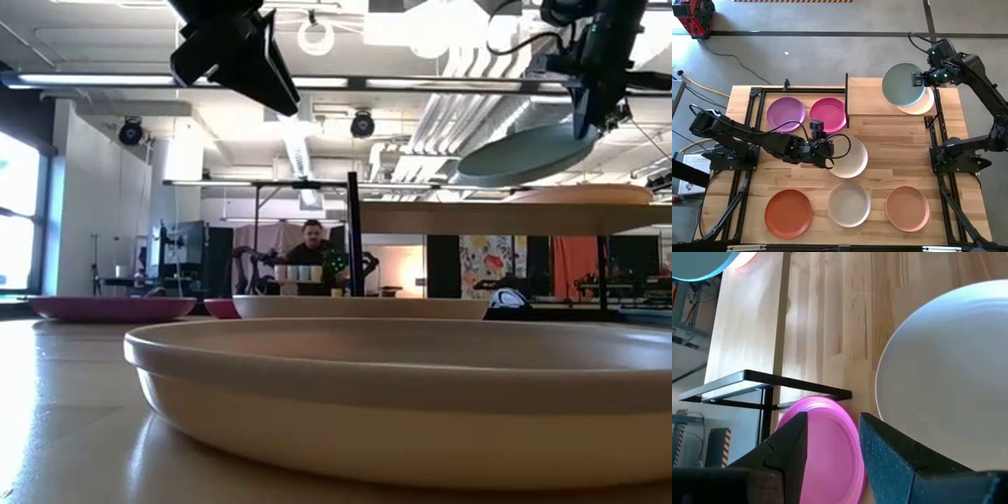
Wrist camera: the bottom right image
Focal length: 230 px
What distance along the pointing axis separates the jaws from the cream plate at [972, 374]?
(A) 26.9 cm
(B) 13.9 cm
B

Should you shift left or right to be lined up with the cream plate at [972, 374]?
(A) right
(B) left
A

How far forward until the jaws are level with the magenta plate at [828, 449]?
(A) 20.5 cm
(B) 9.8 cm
A

